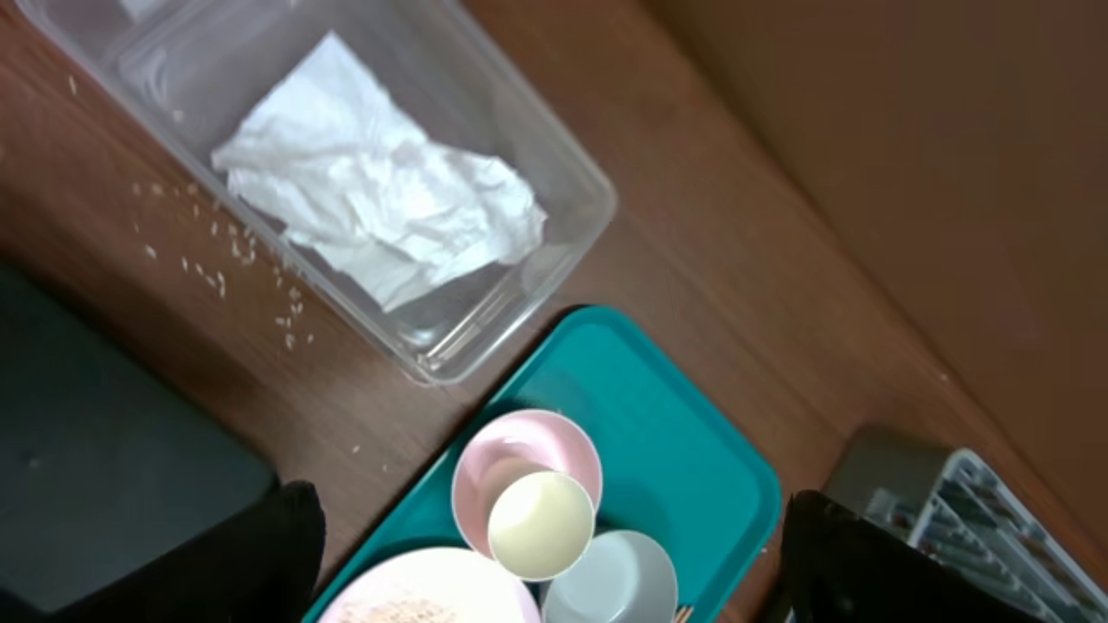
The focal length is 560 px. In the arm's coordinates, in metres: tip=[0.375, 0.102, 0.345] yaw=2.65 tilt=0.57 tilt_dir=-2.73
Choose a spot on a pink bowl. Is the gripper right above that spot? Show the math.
Pink bowl: pixel (532, 440)
Going straight down, the gripper lands at: (380, 346)
Gap right in the image ≈ 0.113 m
Gap up in the image ≈ -0.072 m
Image right, in the arm's axes = (cos(yaw), sin(yaw)) = (cos(2.65), sin(2.65)) = (-0.882, 0.472)
Image up, in the arm's axes = (-sin(yaw), cos(yaw)) = (-0.472, -0.882)
Move = gap right · image right + gap up · image up = 0.113 · (-0.882, 0.472) + (-0.072) · (-0.472, -0.882) = (-0.066, 0.117) m
Goal = tip + move = (0.375, 0.102) + (-0.066, 0.117) = (0.309, 0.219) m
Length of the move = √((-0.066)² + 0.117²) = 0.134 m
Lined up (within 0.02 m)? 0.134 ≥ 0.02, so no
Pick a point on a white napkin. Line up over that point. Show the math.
White napkin: pixel (412, 210)
Going straight down, the gripper lands at: (380, 346)
Gap right in the image ≈ 0.018 m
Gap up in the image ≈ 0.100 m
Image right, in the arm's axes = (cos(yaw), sin(yaw)) = (cos(2.65), sin(2.65)) = (-0.882, 0.472)
Image up, in the arm's axes = (-sin(yaw), cos(yaw)) = (-0.472, -0.882)
Move = gap right · image right + gap up · image up = 0.018 · (-0.882, 0.472) + 0.100 · (-0.472, -0.882) = (-0.063, -0.080) m
Goal = tip + move = (0.375, 0.102) + (-0.063, -0.080) = (0.312, 0.022) m
Length of the move = √((-0.063)² + (-0.080)²) = 0.102 m
Lined up to begin with (within 0.02 m)? 0.102 ≥ 0.02, so no
